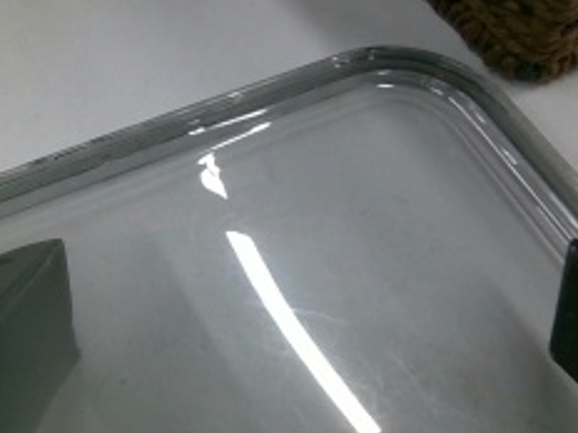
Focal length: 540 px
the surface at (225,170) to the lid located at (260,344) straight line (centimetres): 4.2
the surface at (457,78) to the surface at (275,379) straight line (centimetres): 8.7
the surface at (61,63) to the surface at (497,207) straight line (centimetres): 11.5
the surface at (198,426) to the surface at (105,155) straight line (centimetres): 6.5
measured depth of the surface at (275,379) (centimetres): 10.2
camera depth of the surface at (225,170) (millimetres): 125
